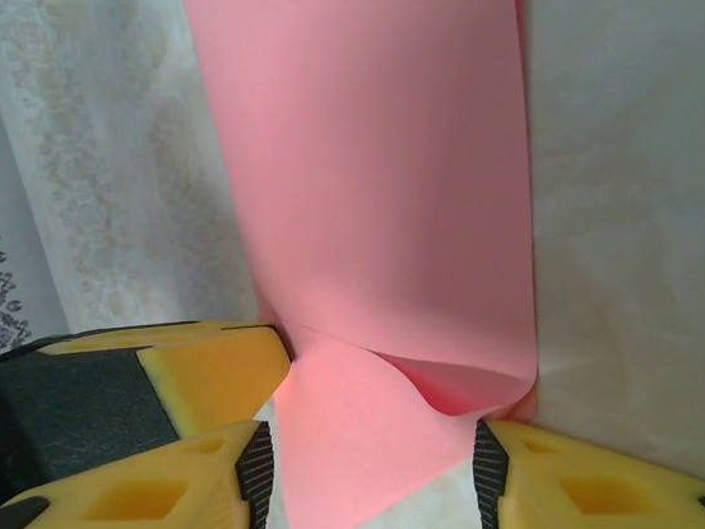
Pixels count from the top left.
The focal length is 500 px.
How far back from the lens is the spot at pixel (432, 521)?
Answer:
around 119 millimetres
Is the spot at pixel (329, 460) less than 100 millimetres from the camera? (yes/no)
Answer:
no
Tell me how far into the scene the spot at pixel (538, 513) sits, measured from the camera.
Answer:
around 61 millimetres
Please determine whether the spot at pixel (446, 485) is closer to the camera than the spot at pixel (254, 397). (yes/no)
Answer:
yes
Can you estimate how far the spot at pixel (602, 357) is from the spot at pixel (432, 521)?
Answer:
around 68 millimetres
